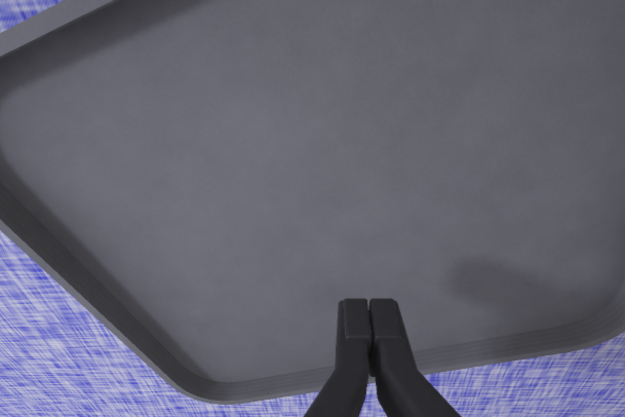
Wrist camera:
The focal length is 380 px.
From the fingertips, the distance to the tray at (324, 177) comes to 6.1 cm.
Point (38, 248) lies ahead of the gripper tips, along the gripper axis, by 4.3 cm.
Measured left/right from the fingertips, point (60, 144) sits 12.3 cm left.
